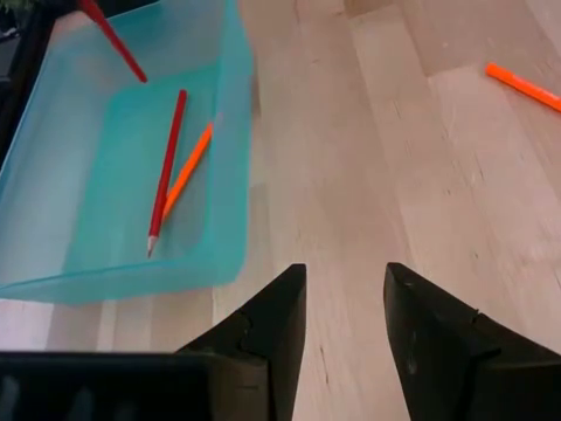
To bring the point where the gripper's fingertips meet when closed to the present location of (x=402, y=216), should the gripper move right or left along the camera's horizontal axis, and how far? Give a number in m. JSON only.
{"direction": "right", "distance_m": 0.062}

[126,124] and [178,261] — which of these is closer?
[178,261]

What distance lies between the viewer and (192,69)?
39.4 centimetres

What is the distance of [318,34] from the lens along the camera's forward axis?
35.6cm

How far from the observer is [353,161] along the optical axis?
0.917 feet

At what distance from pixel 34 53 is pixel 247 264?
0.431 metres

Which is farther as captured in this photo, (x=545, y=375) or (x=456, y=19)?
(x=456, y=19)

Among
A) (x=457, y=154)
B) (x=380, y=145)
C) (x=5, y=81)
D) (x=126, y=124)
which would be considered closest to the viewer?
(x=457, y=154)

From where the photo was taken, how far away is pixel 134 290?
27.7cm

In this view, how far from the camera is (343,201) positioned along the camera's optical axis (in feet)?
0.878

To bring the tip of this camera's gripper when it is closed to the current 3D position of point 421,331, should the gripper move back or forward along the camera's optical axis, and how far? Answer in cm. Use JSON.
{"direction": "back", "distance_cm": 3.4}

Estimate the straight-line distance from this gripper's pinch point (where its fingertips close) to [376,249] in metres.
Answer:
0.142

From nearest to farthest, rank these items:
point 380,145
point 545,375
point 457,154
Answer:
point 545,375, point 457,154, point 380,145

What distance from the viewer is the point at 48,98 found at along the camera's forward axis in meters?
0.369

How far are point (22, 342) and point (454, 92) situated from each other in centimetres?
38.4

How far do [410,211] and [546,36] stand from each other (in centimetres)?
17.7

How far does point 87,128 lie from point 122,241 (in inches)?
5.93

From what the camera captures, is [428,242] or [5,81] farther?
[5,81]

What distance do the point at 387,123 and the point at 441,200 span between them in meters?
0.077

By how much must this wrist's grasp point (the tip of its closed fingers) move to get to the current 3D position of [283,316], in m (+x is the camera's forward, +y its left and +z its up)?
(-0.036, 0.019, 0.000)

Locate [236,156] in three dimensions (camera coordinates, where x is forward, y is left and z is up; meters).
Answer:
(0.285, 0.032, 0.040)

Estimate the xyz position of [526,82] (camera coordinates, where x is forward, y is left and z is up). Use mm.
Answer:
(253, -175, 91)

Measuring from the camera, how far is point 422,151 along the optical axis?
26.3 cm

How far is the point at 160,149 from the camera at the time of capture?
35.7 centimetres

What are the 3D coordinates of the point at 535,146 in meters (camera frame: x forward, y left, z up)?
(0.235, -0.169, 0.042)

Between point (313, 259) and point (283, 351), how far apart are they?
0.191 meters

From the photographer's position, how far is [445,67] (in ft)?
0.947
